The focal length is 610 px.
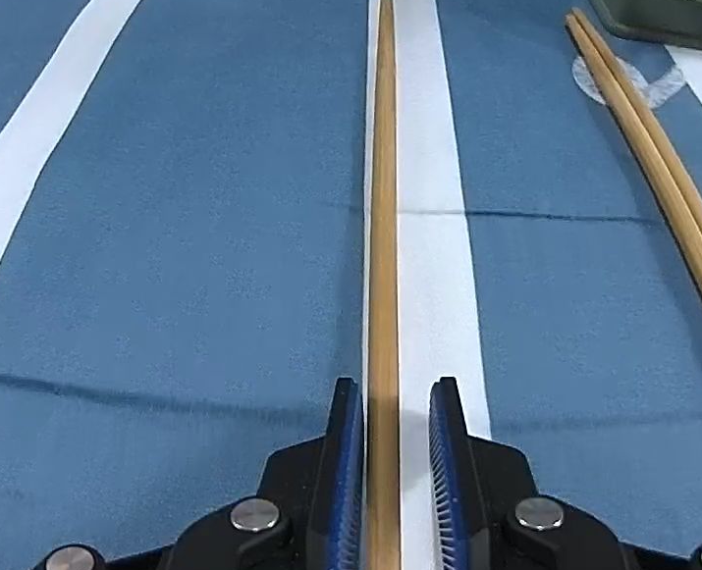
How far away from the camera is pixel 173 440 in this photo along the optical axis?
0.129 meters

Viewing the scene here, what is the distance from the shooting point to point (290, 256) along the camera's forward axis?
159 mm

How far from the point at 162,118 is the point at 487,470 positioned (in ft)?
0.517

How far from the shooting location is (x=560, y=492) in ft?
0.400

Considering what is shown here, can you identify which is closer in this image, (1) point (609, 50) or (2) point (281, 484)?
(2) point (281, 484)

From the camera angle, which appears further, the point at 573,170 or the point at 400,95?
the point at 400,95

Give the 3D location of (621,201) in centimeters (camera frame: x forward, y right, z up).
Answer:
(17.2, 8.3, 2.5)

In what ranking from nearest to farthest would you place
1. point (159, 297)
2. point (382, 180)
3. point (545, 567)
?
1. point (545, 567)
2. point (159, 297)
3. point (382, 180)

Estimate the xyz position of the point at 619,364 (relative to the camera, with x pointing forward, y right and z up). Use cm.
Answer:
(14.0, 6.6, -2.1)

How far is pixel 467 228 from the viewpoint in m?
0.165

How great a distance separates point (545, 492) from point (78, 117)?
0.619 feet

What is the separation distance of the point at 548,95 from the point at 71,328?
17.3cm

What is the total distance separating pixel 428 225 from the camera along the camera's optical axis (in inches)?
6.53

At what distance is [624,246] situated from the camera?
16.1cm

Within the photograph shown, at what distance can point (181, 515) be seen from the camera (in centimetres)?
11.9

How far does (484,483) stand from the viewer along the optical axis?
0.090m

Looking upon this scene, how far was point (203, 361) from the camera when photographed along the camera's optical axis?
141mm

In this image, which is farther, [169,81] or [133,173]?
[169,81]

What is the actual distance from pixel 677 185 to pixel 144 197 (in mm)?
165

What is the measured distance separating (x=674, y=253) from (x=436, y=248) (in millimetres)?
72

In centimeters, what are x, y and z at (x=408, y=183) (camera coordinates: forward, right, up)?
(17.5, 1.7, 3.0)

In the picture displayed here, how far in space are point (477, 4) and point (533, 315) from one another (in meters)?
0.159

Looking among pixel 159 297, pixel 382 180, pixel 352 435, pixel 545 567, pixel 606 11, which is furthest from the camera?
pixel 606 11
